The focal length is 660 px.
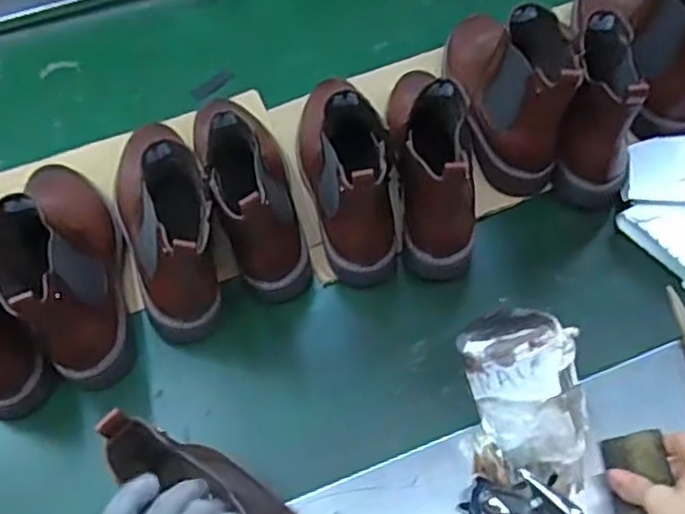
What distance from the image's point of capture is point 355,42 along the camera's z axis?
905 millimetres

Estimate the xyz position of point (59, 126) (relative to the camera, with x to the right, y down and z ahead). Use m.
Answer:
(-0.369, -0.170, 0.866)

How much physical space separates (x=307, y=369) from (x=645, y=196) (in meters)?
0.410

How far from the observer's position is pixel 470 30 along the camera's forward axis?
87.9 cm

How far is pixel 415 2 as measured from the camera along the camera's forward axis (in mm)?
921

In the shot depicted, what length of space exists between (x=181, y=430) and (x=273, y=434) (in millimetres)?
88

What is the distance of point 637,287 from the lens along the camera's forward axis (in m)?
0.706

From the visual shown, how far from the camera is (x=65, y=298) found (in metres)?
0.572

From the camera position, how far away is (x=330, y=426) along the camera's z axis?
63.9cm

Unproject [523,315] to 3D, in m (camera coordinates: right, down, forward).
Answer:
(0.142, 0.046, 0.519)

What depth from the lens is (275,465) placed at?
61.8 centimetres

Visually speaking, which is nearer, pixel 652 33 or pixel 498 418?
pixel 498 418

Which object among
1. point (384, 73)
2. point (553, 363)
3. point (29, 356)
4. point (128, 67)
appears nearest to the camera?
point (553, 363)

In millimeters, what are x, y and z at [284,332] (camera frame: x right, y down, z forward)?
(-62, 81, 714)

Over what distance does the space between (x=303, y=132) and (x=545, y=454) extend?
44.6cm

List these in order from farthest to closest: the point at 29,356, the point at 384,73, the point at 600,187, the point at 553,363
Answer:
1. the point at 384,73
2. the point at 600,187
3. the point at 29,356
4. the point at 553,363

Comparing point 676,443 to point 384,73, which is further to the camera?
point 384,73

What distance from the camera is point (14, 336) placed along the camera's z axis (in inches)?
22.98

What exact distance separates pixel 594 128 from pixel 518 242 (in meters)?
0.146

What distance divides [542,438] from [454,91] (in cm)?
32.8

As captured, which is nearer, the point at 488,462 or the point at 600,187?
the point at 488,462

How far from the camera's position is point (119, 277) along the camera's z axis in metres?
0.699

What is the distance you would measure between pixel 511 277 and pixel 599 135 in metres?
0.172
